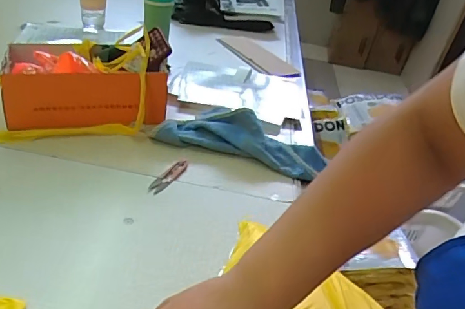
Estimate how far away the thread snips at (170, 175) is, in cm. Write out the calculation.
Edge pixels: (148, 192), (187, 161)
True size ≈ 8.4 cm
Size in the image = √((187 − 148)² + (192 − 161)²) = 50 px
Focal length ≈ 410 px
Distance = focal length × true size ÷ size in the image = 410 × 8.4 ÷ 50 = 68.9 cm
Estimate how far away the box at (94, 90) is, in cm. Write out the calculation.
Edge pixels: (1, 87), (167, 87)
True size ≈ 33.3 cm
Size in the image = 167 − 1 = 166 px
Distance = focal length × true size ÷ size in the image = 410 × 33.3 ÷ 166 = 82.2 cm
